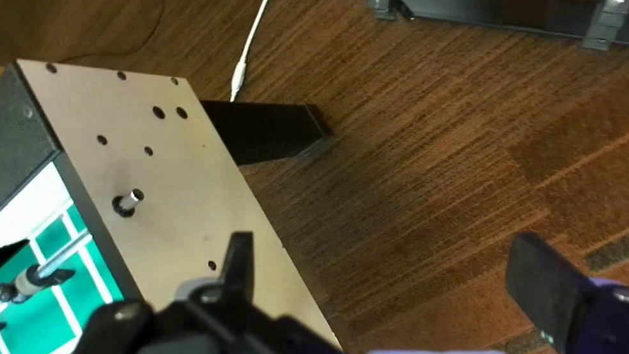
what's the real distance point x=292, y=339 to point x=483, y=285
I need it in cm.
Roughly 112.1 cm.

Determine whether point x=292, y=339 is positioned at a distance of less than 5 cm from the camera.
Nope.

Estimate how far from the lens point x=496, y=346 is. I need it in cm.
Roughly 111.4 cm.

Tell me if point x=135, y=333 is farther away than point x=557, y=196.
Nope.

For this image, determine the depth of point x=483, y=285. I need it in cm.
Roughly 111.6 cm.

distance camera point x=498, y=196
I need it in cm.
Roughly 108.1 cm.

